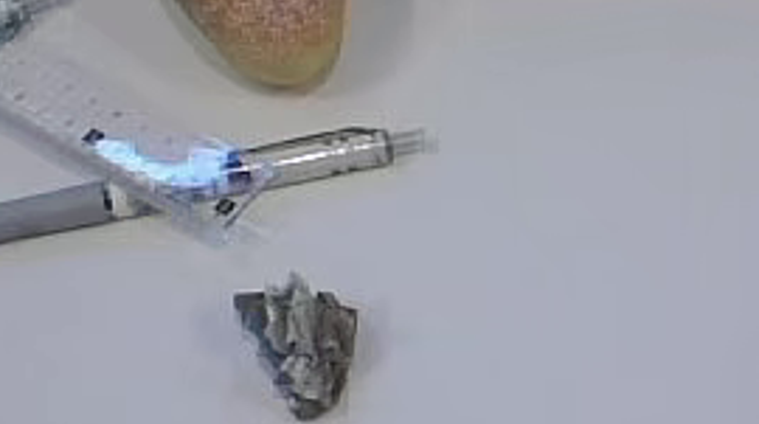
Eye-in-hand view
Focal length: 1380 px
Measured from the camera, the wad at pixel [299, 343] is 359 millimetres away.
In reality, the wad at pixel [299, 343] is 28 millimetres wide.
